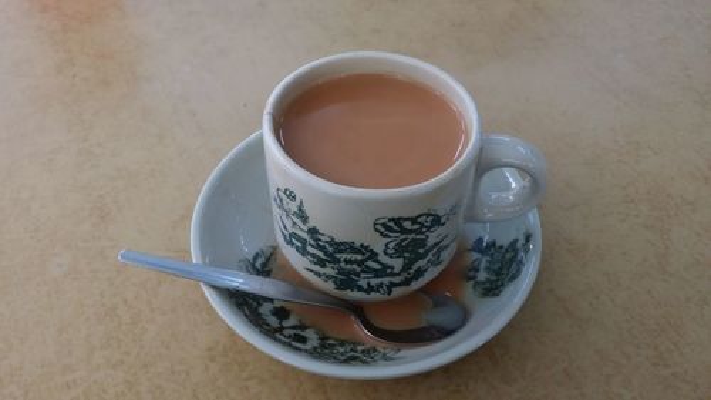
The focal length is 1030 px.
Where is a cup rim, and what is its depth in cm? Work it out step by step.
Position in the image: (370, 191)
Edges: (262, 123), (478, 134)
Size in the image = sqrt((478 - 262)^2 + (134 - 123)^2) = 216 px
Real size ≈ 7.8 cm
Distance = focal length * real size / size in the image = 1030 * 7.8 / 216 = 37.2 cm
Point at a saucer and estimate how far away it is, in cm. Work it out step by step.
Position in the image: (313, 349)
Edges: (191, 249), (521, 303)
Size in the image = sqrt((521 - 191)^2 + (303 - 249)^2) = 334 px
Real size ≈ 13.3 cm
Distance = focal length * real size / size in the image = 1030 * 13.3 / 334 = 41.0 cm
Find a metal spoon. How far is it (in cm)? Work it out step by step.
Position in the image: (295, 293)
Edges: (118, 256), (462, 325)
Size in the image = sqrt((462 - 118)^2 + (325 - 256)^2) = 351 px
Real size ≈ 13.4 cm
Distance = focal length * real size / size in the image = 1030 * 13.4 / 351 = 39.3 cm
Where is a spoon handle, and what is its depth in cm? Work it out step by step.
Position in the image: (235, 279)
Edges: (118, 254), (351, 308)
Size in the image = sqrt((351 - 118)^2 + (308 - 254)^2) = 239 px
Real size ≈ 9.0 cm
Distance = focal length * real size / size in the image = 1030 * 9.0 / 239 = 38.8 cm
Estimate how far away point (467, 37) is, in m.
0.53
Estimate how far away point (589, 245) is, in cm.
43.8
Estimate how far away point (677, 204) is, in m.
0.45
